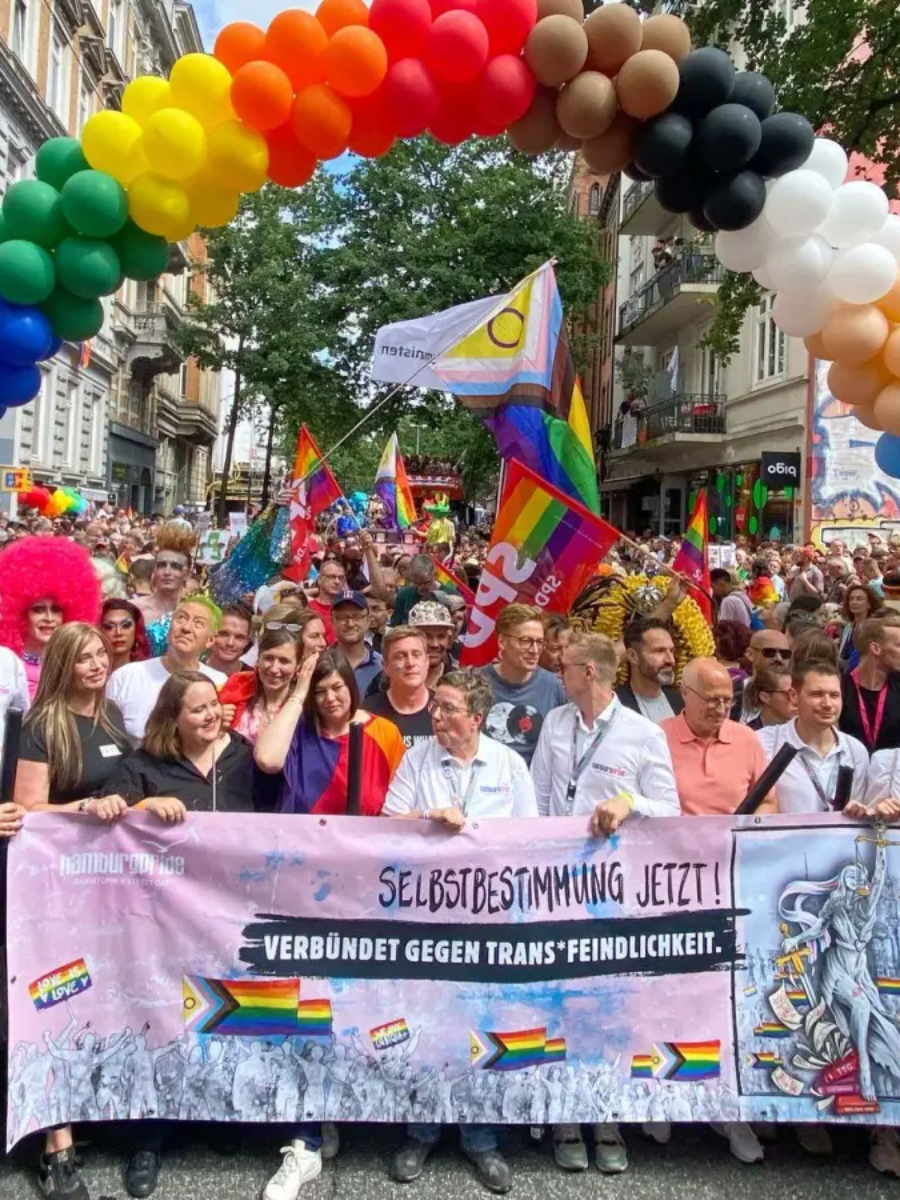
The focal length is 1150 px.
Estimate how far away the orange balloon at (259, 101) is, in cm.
547.3
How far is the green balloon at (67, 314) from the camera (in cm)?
588.3
